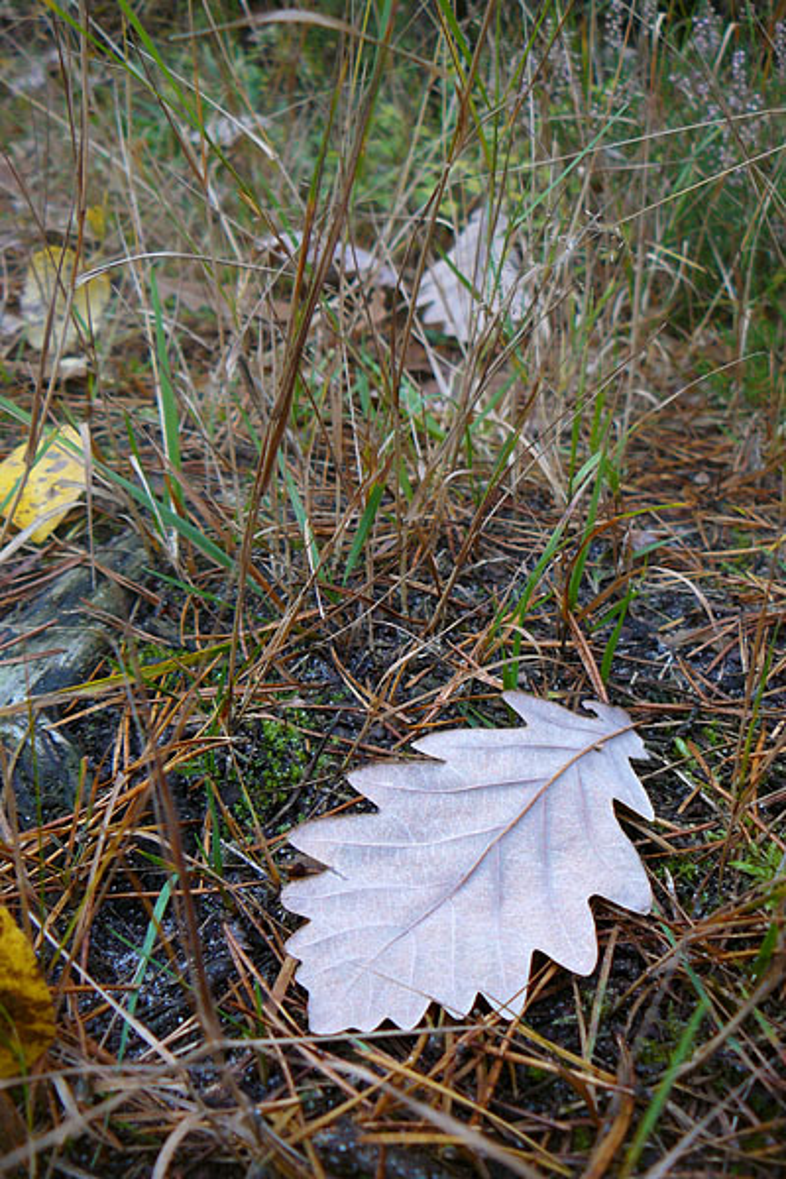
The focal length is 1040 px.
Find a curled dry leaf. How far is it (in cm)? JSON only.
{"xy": [468, 869], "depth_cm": 31.5}
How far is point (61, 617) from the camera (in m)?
0.407
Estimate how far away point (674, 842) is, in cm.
33.3
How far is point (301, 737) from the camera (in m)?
0.362
